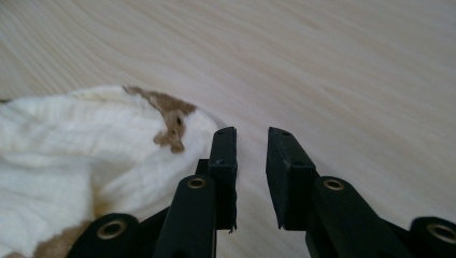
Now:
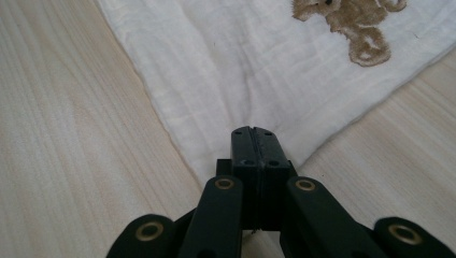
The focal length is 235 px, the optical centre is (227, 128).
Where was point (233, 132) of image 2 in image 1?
on the gripper
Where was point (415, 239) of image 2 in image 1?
on the gripper
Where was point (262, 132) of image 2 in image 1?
on the gripper
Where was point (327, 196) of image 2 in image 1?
on the gripper
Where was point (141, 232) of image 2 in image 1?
on the gripper
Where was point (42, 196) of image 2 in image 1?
out of view
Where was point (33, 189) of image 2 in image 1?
out of view
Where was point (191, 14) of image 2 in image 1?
out of view
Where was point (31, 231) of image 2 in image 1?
out of view
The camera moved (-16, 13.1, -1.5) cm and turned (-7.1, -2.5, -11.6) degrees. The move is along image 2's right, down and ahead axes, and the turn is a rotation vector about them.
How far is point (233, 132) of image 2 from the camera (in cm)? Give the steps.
Same point in image 1: it moves with the camera, so can't triangulate
Depth by eye ≈ 10.1 cm
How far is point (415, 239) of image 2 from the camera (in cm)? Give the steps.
Same point in image 1: it moves with the camera, so can't triangulate
Depth by eye ≈ 5.2 cm
